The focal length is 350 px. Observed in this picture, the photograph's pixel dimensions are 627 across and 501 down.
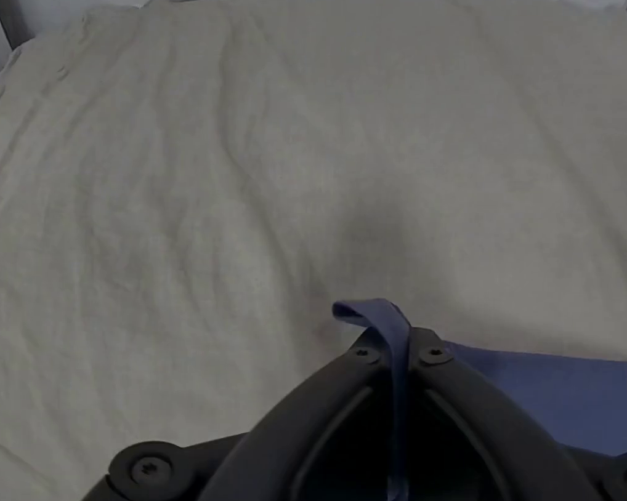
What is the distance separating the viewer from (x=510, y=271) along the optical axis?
0.211 metres

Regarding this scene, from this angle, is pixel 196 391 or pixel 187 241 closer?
pixel 196 391

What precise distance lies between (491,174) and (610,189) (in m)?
0.115

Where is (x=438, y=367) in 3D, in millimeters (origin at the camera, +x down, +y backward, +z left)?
(32, -86, -31)

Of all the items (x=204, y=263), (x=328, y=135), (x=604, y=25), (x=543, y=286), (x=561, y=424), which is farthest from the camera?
(x=604, y=25)

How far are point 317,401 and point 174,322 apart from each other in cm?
18.2

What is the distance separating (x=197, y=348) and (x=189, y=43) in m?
0.436

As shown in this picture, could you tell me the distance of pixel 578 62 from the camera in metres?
0.325

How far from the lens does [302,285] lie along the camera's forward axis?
0.232m

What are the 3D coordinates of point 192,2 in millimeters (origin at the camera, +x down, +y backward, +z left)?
(-461, -561, 273)

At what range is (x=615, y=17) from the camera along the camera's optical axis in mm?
409

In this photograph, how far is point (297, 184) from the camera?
10.81 inches

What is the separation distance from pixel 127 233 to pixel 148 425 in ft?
0.491

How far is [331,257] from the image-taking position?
0.239 m

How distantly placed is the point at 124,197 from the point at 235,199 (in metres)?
0.114

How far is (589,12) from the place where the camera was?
424 mm

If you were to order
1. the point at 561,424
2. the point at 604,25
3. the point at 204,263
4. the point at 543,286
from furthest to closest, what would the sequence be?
the point at 604,25, the point at 204,263, the point at 543,286, the point at 561,424

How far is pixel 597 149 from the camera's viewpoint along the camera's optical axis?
24.7 centimetres

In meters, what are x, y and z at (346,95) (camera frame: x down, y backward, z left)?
(-0.154, -0.327, -0.029)

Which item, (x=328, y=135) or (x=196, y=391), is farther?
(x=328, y=135)

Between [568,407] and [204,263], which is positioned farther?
[204,263]

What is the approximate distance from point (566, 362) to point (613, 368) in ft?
0.119

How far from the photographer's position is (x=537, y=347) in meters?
0.184
